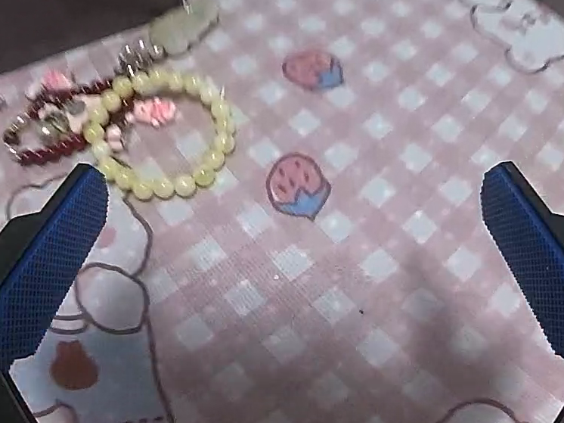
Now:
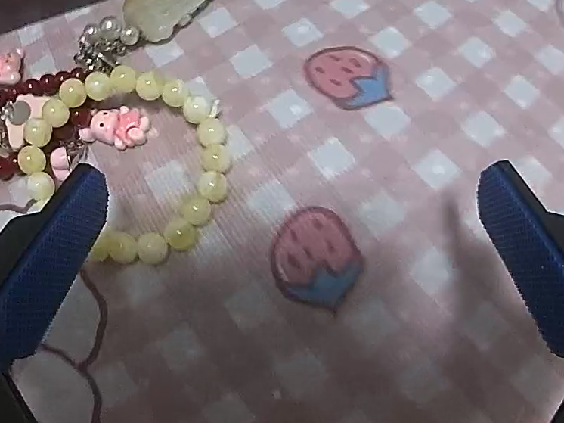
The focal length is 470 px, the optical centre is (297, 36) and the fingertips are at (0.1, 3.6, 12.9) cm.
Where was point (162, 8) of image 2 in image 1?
[178, 32]
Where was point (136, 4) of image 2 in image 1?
[158, 29]
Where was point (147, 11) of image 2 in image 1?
[167, 34]
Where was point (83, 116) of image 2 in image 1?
[129, 105]
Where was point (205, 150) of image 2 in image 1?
[217, 122]
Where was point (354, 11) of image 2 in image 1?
[316, 28]
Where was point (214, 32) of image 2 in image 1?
[216, 48]
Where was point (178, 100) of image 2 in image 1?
[197, 90]
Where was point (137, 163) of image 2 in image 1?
[169, 135]
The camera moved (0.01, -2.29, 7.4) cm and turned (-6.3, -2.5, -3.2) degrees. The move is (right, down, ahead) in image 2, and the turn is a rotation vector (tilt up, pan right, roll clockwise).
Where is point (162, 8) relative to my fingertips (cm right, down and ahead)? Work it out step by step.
In image 1: (178, 32)
Lens distortion: small
With the camera's turn undone = (178, 32) rotated by (6.3, 2.5, 3.2) degrees = (201, -26)
Shift in x = 201 - 162 = 39 px
Pixels from centre = 201 - 297 = -96 px
Depth = (focal length * move right - pixels from centre * move ahead) / shift = (470 * 0.01 - (-96) * 7.4) / 39 = (4.7 - (-710.4)) / 39 = 715.1 / 39 = 18.3 cm
Right of the camera = (x - centre x) * depth / focal length = (162 - 297) * 18.3 / 470 = -5.3 cm
Down from the camera = (y - centre y) * depth / focal length = (8 - 36) * 18.3 / 470 = -1.1 cm
Offset = (right, down, depth) - fingertips = (-5.3, -1.1, 18.3) - (0.1, 3.6, 12.9) = (-5.4, -4.7, 5.4) cm
Is that point where the fingertips would close? no
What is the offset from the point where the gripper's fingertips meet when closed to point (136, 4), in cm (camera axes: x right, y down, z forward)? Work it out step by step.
In image 1: (158, 29)
Lens distortion: small
With the camera's turn undone = (158, 29) rotated by (6.3, 2.5, 3.2) degrees = (181, -30)
Shift in x = 181 - 136 = 45 px
Pixels from centre = 181 - 297 = -116 px
Depth = (focal length * move right - pixels from centre * move ahead) / shift = (470 * 0.01 - (-116) * 7.4) / 45 = (4.7 - (-858.4)) / 45 = 863.1 / 45 = 19.2 cm
Right of the camera ≈ -6.9 cm
Down from the camera ≈ -1.4 cm
Offset = (right, down, depth) - fingertips = (-6.9, -1.4, 19.2) - (0.1, 3.6, 12.9) = (-7.0, -5.0, 6.3) cm
Is that point where the fingertips would close? no
